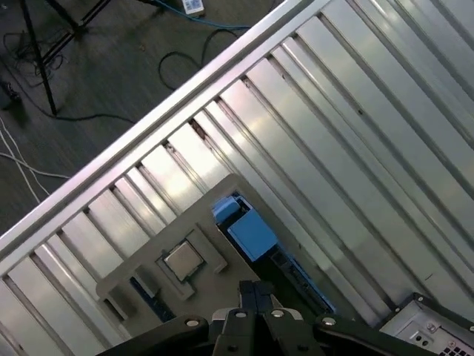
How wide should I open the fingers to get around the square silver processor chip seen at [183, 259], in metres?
0.032
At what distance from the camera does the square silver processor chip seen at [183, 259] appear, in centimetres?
32.0
